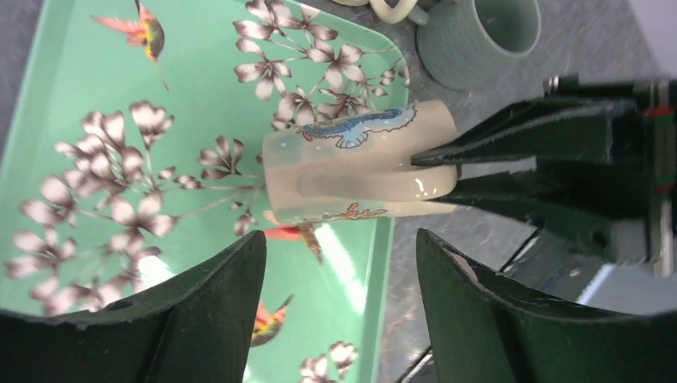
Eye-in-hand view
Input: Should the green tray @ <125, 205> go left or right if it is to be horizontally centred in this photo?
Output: Right
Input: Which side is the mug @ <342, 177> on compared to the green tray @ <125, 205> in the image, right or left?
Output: Right
